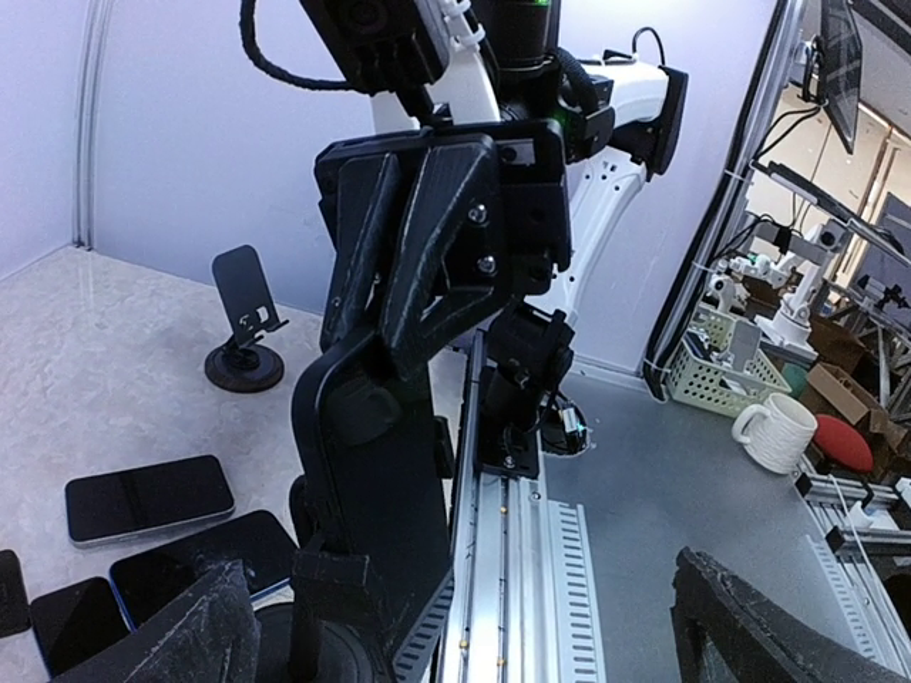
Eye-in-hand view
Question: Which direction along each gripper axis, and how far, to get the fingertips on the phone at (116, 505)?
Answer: left by 10.9 inches, down by 6.9 inches, forward by 6.9 inches

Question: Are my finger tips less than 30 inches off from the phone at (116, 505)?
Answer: yes

